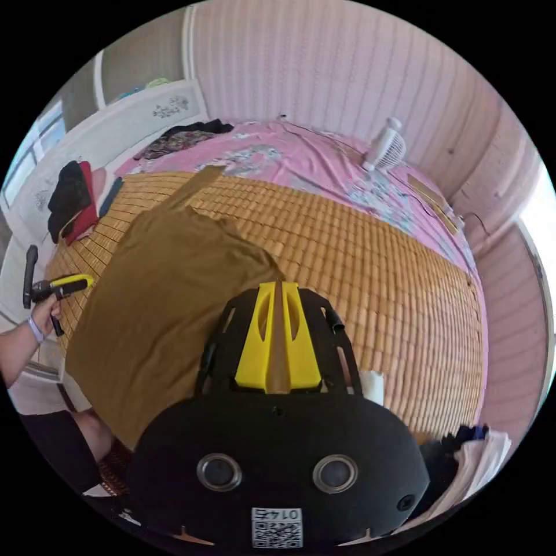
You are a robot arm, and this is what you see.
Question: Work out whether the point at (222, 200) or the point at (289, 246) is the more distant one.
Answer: That's the point at (222, 200).

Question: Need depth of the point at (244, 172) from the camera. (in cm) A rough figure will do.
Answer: Looks like 55 centimetres.

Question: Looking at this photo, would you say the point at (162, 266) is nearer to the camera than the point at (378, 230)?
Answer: Yep

